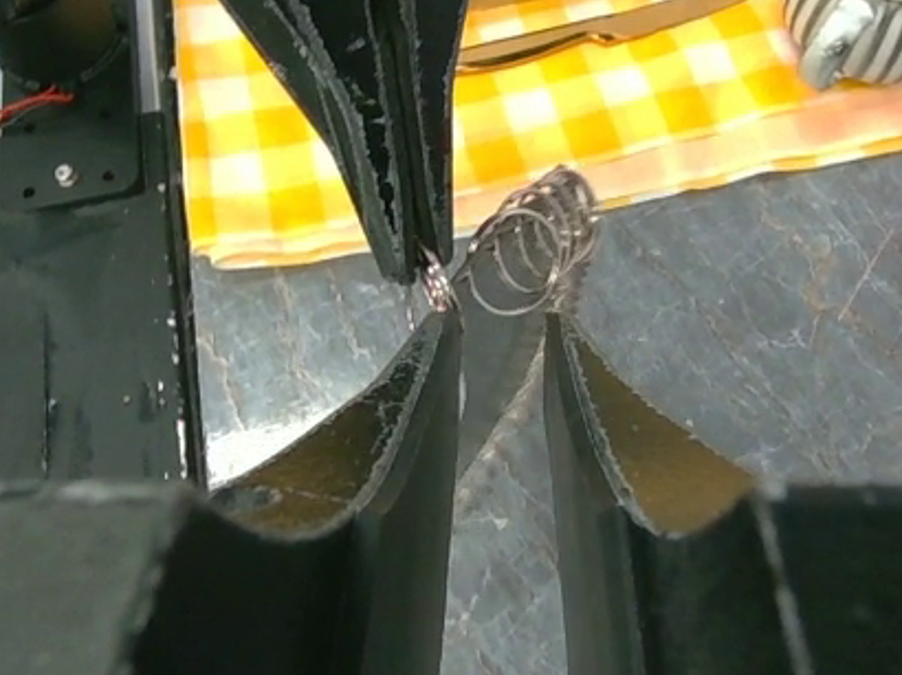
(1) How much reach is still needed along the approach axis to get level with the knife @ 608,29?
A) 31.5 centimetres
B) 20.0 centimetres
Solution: A
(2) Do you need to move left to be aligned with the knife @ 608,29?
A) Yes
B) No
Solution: B
